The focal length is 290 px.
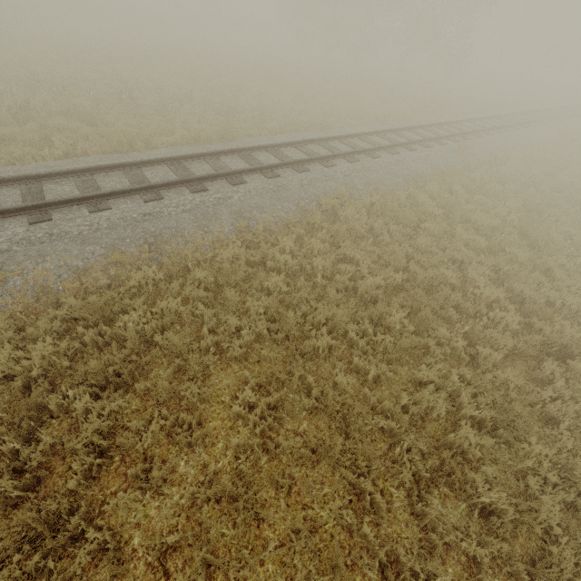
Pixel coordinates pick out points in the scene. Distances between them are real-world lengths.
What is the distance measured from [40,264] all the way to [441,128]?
18570 millimetres

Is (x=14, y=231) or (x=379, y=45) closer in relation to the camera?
(x=14, y=231)

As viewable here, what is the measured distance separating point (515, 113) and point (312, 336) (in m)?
25.8

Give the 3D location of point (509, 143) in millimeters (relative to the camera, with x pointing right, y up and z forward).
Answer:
(12146, 8122, 16094)

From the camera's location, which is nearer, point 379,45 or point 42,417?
point 42,417

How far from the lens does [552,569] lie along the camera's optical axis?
331cm

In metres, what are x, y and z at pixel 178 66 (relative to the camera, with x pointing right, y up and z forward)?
(-8.29, 16.54, 21.47)

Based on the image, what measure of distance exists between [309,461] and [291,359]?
5.24 feet

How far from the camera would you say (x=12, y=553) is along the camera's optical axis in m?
3.05

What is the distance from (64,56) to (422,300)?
26.9m

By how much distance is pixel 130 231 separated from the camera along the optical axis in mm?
6684

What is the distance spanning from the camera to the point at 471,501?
4.00 metres

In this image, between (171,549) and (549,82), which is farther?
(549,82)

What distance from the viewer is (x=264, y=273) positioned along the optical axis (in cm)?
630

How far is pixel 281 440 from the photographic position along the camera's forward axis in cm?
407

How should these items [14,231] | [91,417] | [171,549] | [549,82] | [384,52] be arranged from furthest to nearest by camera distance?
1. [384,52]
2. [549,82]
3. [14,231]
4. [91,417]
5. [171,549]

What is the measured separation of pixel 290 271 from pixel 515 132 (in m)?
19.5

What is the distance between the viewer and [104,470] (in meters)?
3.88

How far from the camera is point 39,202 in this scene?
6.40 metres

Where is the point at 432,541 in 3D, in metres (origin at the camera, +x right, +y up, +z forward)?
(1.80, -3.19, 3.69)

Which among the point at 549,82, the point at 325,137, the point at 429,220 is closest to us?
the point at 429,220
